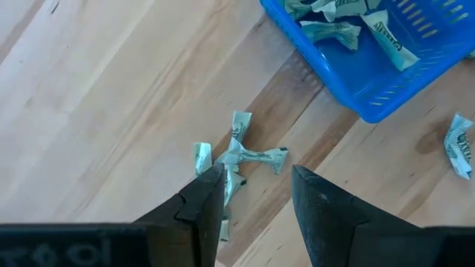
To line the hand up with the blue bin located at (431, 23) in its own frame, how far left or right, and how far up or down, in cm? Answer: The sideways and vertical offset from the gripper's axis to the blue bin located at (431, 23) is 14.9 centimetres to the right and 7.6 centimetres up.
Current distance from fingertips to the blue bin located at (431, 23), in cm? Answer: The blue bin located at (431, 23) is 20.6 centimetres away.
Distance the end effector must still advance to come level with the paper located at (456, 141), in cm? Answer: Approx. 10.3 centimetres.
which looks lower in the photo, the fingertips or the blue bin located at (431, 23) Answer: The fingertips are lower in the photo.
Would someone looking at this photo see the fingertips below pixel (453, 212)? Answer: No.
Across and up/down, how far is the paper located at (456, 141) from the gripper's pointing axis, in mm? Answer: The in-plane displacement from the gripper axis to the paper located at (456, 141) amounts to 184 millimetres to the right and 22 millimetres down.
